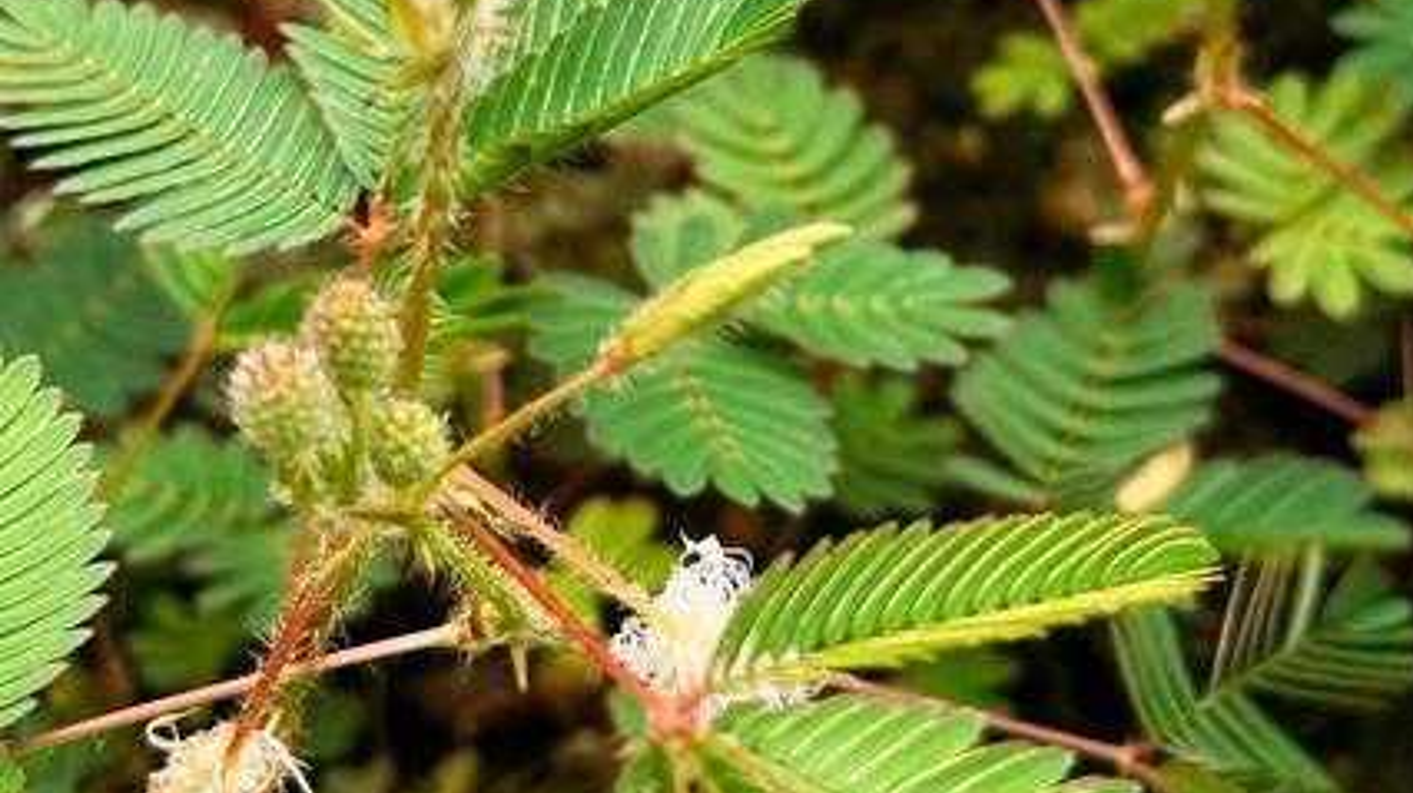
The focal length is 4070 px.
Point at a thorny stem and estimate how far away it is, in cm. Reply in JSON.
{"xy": [237, 688], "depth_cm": 29.4}
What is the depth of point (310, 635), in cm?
29.1
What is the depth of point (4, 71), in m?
0.320
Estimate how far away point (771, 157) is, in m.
0.390
